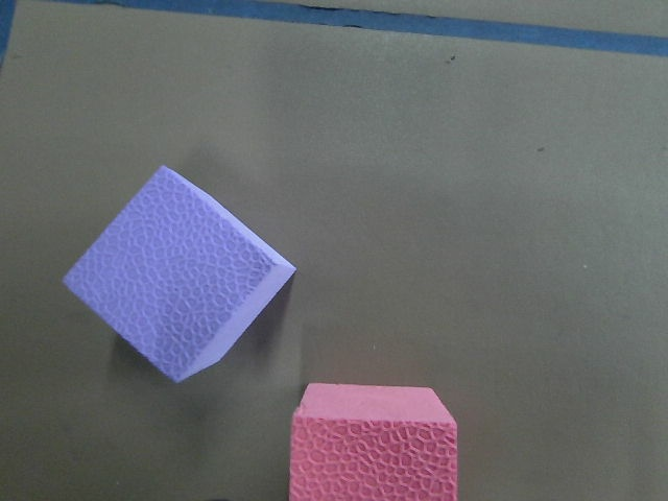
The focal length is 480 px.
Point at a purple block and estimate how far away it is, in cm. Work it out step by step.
Position in the image: (177, 276)
Endpoints: (125, 337), (231, 215)
Size in pixels = sqrt((231 - 125)**2 + (337 - 215)**2) = 162 px
True size ~ 6.2 cm
Depth = focal length * true size / size in pixels = 480 * 6.2 / 162 = 18.4 cm
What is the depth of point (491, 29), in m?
0.25
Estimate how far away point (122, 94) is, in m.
0.25
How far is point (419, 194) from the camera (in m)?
0.24
